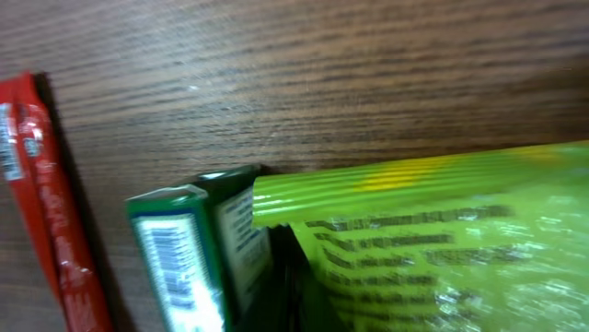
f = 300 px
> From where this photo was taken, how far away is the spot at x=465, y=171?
0.063 m.
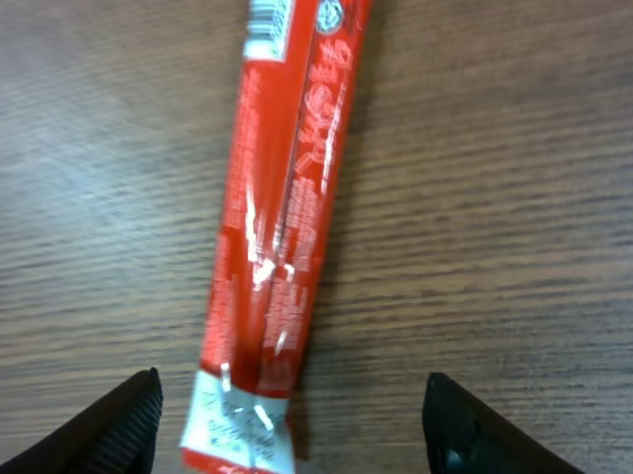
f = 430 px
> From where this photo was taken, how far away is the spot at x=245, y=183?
0.104 m.
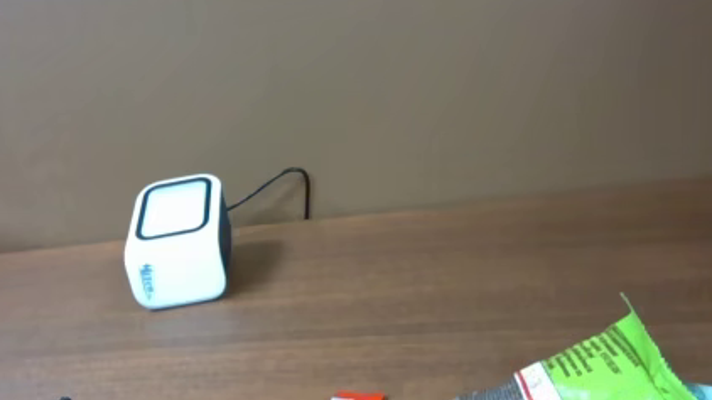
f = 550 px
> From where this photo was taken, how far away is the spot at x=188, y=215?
0.516 m.
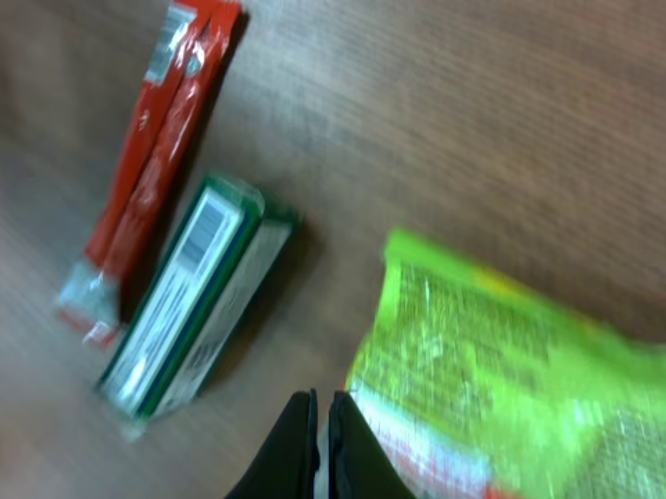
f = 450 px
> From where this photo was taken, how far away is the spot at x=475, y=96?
0.153 m.
